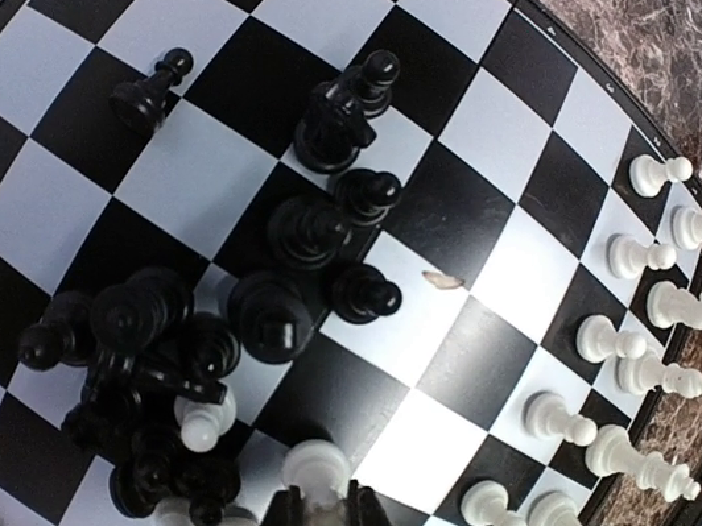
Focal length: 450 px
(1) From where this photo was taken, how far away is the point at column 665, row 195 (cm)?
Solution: 15.1 cm.
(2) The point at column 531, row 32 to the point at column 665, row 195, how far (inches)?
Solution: 3.3 in.
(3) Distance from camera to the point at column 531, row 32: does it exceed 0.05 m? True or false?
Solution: True.
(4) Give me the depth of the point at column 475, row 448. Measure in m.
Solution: 0.129 m.
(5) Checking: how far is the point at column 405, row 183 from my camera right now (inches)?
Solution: 4.8 in.
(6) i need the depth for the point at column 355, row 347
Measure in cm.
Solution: 11.9 cm.
